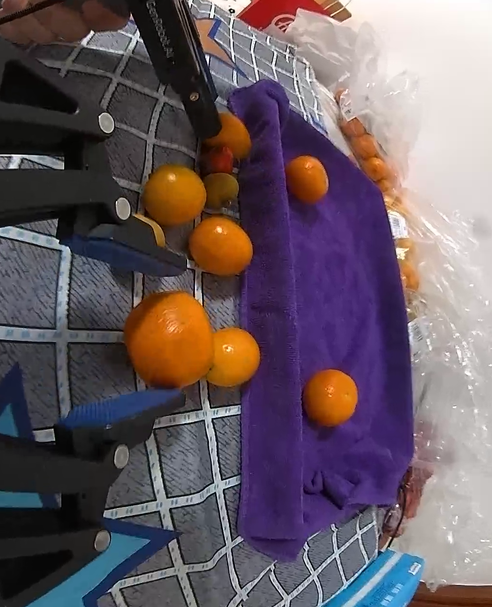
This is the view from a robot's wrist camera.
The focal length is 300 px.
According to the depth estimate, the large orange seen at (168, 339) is 4.0 in from the camera.
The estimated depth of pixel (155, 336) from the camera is 4.0 in.
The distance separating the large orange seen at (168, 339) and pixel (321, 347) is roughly 6.1 in.
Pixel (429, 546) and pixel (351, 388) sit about 13.6 in from each other.
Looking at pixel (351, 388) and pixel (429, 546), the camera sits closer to pixel (351, 388).
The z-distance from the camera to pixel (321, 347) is 8.9 in.
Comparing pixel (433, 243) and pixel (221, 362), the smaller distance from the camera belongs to pixel (221, 362).
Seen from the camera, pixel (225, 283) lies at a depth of 7.1 in.
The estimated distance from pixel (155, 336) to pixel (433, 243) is 16.0 in.
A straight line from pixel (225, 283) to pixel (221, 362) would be 2.2 in long.
